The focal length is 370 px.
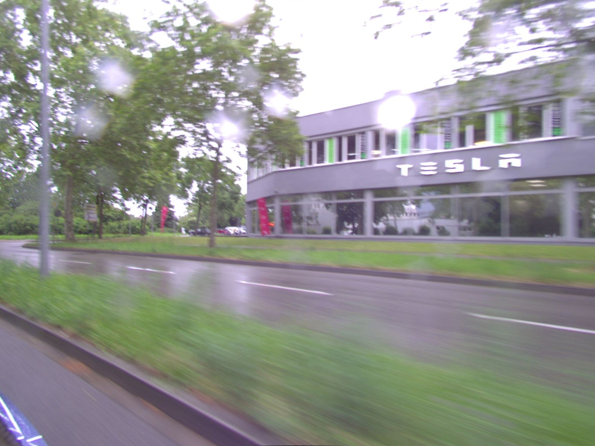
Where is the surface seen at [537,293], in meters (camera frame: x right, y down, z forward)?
(5.20, 1.50, 8.05)

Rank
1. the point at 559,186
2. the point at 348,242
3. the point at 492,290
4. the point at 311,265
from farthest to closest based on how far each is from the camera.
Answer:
the point at 348,242 > the point at 559,186 > the point at 311,265 > the point at 492,290

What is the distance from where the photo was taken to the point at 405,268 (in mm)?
10440

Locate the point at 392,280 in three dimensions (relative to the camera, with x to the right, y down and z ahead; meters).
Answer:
(2.62, 1.53, 10.19)

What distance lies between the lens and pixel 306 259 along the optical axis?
12921 mm

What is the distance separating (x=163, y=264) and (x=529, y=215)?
17202 mm

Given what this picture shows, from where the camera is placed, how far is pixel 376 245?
20257mm

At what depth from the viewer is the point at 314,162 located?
83.6 ft

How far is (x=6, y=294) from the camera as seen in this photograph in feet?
23.1

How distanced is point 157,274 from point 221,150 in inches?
467

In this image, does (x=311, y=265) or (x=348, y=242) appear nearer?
(x=311, y=265)

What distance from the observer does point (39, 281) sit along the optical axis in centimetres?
822

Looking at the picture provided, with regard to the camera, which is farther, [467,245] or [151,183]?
[151,183]

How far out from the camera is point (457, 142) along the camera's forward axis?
20.0 meters

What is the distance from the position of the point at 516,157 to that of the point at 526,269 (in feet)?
34.4

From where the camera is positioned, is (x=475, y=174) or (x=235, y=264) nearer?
(x=235, y=264)

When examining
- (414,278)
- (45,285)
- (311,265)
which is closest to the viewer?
(45,285)

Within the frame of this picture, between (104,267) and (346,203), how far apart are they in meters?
14.4

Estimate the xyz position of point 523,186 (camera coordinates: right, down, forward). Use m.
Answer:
(11.05, -1.74, 18.16)

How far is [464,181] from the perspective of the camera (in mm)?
19431

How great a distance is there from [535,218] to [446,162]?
5036 mm

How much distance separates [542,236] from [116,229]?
61101 millimetres

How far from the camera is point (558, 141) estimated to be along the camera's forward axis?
56.1 feet
